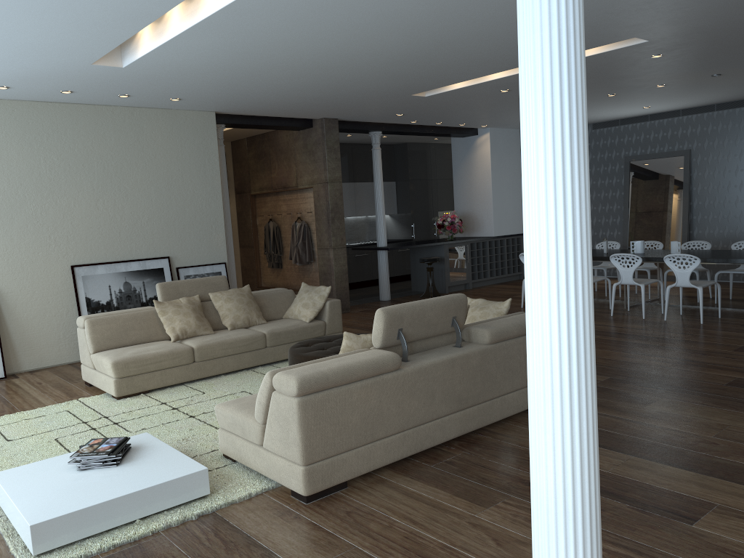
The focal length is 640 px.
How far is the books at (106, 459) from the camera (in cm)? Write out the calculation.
Edge pixels: (70, 462), (130, 445)
Real size: about 37.2 cm
Size in pixels = sqrt((130 - 70)^2 + (462 - 445)^2) = 62 px
Depth = focal length * real size / size in pixels = 640 * 37.2 / 62 = 384.0 cm
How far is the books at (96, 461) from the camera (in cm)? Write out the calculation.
Edge pixels: (68, 463), (131, 445)
Real size: about 38.6 cm
Size in pixels = sqrt((131 - 68)^2 + (463 - 445)^2) = 66 px
Depth = focal length * real size / size in pixels = 640 * 38.6 / 66 = 374.3 cm
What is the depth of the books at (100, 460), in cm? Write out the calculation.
Edge pixels: (77, 467), (127, 449)
Real size: about 31.1 cm
Size in pixels = sqrt((127 - 77)^2 + (467 - 449)^2) = 53 px
Depth = focal length * real size / size in pixels = 640 * 31.1 / 53 = 375.5 cm
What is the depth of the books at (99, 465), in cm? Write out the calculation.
Edge pixels: (77, 467), (120, 461)
Real size: about 25.8 cm
Size in pixels = sqrt((120 - 77)^2 + (467 - 461)^2) = 43 px
Depth = focal length * real size / size in pixels = 640 * 25.8 / 43 = 384.0 cm
